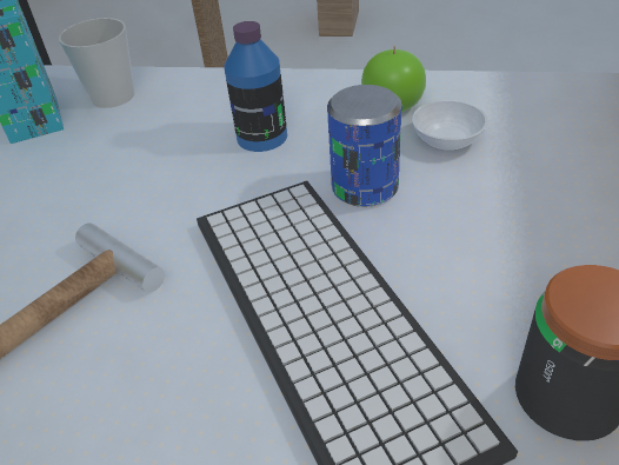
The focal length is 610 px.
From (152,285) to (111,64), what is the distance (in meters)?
0.372

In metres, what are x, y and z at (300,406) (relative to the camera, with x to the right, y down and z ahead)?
(-0.007, 0.134, 0.470)

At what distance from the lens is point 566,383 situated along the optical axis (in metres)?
0.408

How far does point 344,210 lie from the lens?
0.657 m

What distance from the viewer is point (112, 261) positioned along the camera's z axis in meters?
0.592

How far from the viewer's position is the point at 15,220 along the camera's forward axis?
2.241 feet

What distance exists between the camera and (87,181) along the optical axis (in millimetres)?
728

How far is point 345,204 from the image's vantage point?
664 mm

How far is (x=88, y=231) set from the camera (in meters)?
0.620

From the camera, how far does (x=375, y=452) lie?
1.428ft

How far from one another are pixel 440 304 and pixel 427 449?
151 mm

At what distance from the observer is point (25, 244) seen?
652 millimetres

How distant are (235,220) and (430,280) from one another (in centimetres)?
20.6

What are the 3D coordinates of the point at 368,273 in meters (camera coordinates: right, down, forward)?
(0.055, 0.038, 0.567)

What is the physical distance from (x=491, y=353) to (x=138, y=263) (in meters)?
0.331

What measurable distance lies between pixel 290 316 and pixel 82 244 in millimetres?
240

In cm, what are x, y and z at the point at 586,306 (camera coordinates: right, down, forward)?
(17.9, 4.8, 39.8)

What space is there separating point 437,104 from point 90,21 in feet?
1.599
